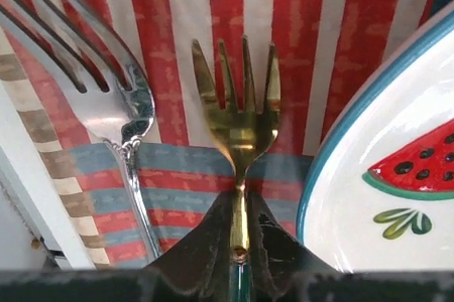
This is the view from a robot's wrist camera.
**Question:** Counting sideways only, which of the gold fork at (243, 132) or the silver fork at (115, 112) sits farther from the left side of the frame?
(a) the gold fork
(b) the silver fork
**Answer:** a

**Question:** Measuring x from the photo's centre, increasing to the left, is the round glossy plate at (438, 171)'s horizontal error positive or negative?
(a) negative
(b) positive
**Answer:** a

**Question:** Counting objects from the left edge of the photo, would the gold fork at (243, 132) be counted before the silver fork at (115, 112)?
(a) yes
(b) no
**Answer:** b

